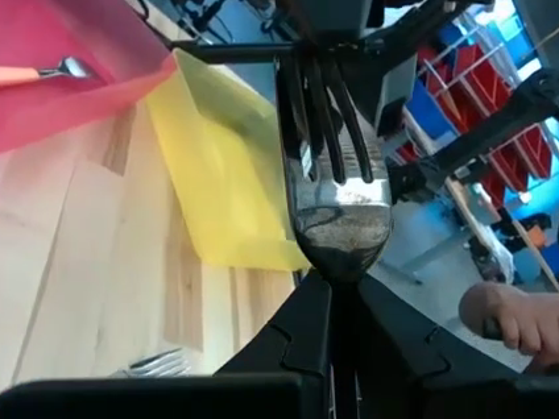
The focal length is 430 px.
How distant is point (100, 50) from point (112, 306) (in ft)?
0.977

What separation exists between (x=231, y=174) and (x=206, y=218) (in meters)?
0.155

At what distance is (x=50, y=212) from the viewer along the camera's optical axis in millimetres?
319

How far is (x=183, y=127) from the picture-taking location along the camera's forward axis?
0.441 meters

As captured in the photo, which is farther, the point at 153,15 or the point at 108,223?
the point at 153,15

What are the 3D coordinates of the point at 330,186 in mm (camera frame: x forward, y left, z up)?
(102, -12, 5)

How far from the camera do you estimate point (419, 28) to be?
557mm

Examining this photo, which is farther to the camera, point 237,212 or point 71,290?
point 237,212

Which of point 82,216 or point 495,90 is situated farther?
point 495,90

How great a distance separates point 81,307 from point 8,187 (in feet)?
0.325

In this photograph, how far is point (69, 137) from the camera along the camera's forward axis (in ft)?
1.233

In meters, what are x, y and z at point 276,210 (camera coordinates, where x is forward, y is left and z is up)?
(0.581, 0.004, -0.001)

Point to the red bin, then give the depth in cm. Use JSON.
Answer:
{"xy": [34, 88], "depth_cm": 37.3}

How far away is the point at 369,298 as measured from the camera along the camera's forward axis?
8.6 cm

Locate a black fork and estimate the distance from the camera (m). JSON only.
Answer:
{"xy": [334, 133], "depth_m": 0.108}

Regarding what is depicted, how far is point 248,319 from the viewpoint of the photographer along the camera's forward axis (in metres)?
0.412

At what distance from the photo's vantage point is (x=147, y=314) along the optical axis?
33.0cm

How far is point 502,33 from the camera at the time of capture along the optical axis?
4.391 m

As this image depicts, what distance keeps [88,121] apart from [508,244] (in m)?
3.616
